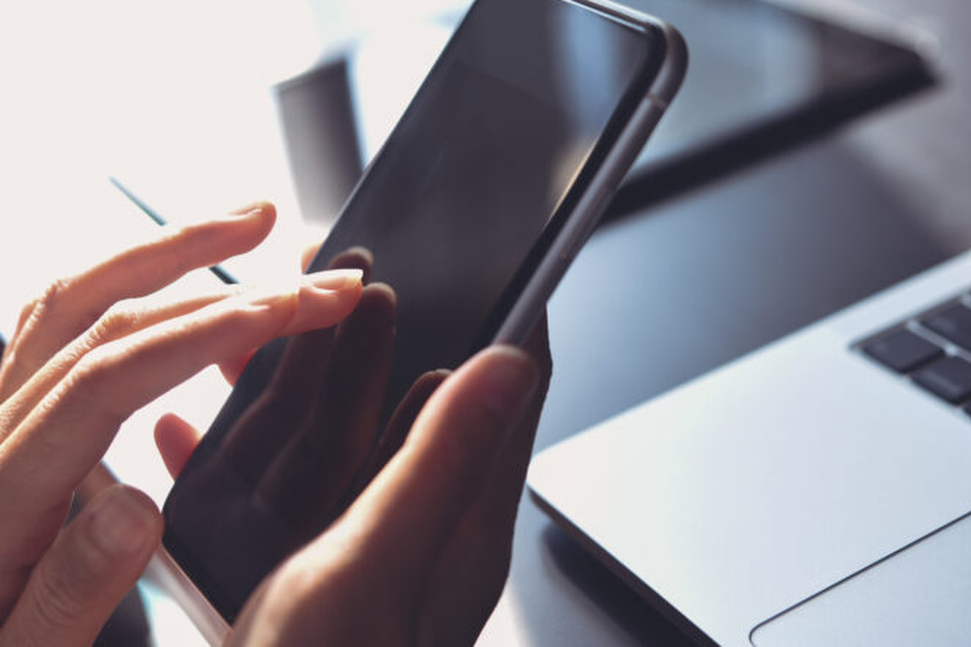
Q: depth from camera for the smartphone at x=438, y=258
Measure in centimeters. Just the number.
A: 34.0
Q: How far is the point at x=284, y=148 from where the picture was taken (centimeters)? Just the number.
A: 46.9
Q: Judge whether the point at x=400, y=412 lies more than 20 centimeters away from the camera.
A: Yes
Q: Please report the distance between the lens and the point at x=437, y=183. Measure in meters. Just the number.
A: 0.349
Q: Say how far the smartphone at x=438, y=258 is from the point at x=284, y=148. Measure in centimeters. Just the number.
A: 14.2
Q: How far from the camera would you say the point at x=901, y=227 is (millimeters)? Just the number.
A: 443
